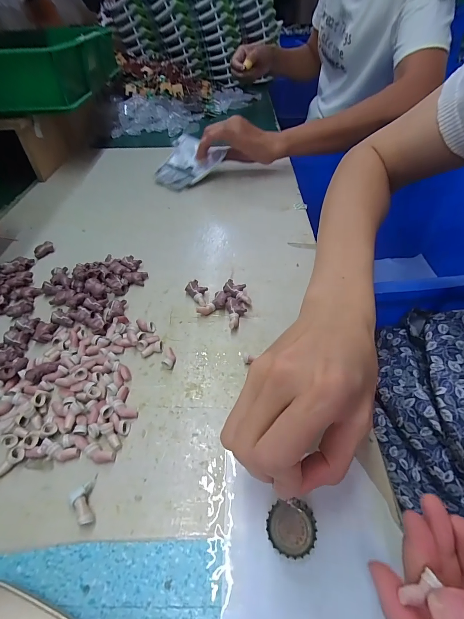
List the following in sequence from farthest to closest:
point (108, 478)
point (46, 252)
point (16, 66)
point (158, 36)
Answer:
point (158, 36) > point (16, 66) > point (46, 252) > point (108, 478)

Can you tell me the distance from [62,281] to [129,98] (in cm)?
58.9

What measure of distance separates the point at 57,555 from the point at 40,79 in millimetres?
575

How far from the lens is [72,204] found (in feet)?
1.541

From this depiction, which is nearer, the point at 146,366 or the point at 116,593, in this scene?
the point at 116,593

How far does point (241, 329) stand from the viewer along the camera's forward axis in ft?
0.986

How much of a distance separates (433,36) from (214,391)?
1.953 ft

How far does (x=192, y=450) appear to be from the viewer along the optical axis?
0.223 meters

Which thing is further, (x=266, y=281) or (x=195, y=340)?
(x=266, y=281)

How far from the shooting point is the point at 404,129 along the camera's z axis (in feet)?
0.972

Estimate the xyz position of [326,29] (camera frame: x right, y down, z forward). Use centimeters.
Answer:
(20.5, -61.0, 68.5)

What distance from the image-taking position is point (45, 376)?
258 mm

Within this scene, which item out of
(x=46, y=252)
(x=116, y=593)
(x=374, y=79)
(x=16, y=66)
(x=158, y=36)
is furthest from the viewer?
(x=158, y=36)

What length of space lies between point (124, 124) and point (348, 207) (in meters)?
0.613

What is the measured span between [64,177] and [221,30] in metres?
0.626

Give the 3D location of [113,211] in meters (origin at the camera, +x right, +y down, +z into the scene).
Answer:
(-0.175, -0.144, 0.463)

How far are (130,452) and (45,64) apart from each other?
0.526 meters

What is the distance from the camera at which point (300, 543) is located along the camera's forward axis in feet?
0.597

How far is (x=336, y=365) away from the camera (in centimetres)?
16.1

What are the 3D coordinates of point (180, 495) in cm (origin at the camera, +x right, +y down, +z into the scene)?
(-3.3, 12.0, 20.3)

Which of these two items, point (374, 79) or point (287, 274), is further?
point (374, 79)

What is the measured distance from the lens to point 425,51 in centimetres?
45.9

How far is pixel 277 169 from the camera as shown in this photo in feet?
1.758
